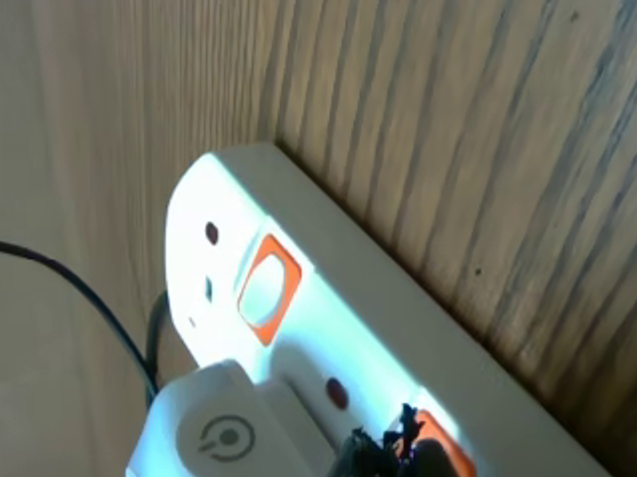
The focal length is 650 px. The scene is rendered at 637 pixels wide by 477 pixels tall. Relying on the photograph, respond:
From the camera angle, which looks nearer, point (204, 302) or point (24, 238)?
point (204, 302)

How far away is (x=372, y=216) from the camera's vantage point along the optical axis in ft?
0.48

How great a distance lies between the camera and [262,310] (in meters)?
0.15

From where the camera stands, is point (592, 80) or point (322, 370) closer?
point (592, 80)

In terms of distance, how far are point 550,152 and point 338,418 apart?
6.5cm

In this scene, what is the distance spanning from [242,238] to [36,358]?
1.507ft

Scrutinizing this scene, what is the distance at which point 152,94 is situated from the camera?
0.816 feet

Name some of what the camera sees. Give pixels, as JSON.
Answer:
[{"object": "orange-red switch", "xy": [456, 458]}]

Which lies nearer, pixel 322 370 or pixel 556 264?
pixel 556 264

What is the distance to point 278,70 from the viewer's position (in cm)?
16.6

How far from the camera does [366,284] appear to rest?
0.13 m

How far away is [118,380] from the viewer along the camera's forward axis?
432mm

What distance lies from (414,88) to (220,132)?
95 millimetres

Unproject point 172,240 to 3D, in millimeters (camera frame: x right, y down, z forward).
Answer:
(-39, 1, 184)

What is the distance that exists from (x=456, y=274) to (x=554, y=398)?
0.099ft

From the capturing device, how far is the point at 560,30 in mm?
92

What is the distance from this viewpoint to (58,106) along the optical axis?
1.247 ft

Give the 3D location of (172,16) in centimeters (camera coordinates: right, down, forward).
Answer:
(-4.6, -7.1, 21.4)
